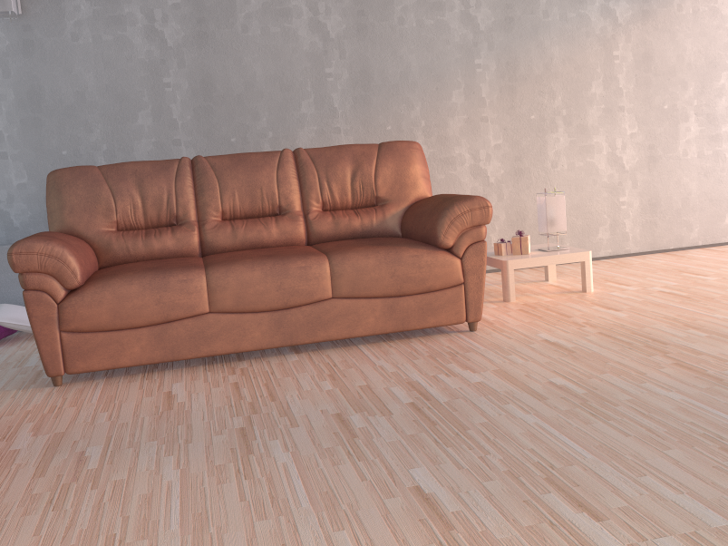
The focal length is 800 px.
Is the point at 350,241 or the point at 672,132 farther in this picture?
the point at 672,132

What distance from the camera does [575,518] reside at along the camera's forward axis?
6.20ft

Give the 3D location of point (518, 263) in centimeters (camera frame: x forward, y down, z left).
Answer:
(455, -5, -87)

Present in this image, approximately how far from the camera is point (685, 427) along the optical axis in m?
2.41

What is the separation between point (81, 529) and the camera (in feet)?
6.72

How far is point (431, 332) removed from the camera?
3.97 metres

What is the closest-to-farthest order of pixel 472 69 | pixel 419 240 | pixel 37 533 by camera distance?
pixel 37 533 → pixel 419 240 → pixel 472 69

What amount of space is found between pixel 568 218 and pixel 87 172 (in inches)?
132

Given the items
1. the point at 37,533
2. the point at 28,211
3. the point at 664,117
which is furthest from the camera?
the point at 664,117

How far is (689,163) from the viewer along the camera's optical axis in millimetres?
5977

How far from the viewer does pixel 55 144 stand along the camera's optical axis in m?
4.99

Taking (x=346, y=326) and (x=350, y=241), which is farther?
(x=350, y=241)

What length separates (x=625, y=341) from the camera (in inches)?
137

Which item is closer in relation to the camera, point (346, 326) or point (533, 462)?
point (533, 462)

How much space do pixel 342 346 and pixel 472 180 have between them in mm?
2238

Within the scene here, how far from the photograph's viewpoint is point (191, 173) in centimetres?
428

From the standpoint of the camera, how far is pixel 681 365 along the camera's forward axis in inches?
120

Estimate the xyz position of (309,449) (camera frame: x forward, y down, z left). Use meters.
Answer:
(2.49, 0.54, 0.17)

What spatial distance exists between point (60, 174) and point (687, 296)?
3379mm

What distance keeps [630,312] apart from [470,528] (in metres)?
2.45

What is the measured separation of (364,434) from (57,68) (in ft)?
11.5

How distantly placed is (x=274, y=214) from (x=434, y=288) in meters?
1.05

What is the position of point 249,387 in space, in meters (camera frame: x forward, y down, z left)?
(3.24, 0.46, 0.46)
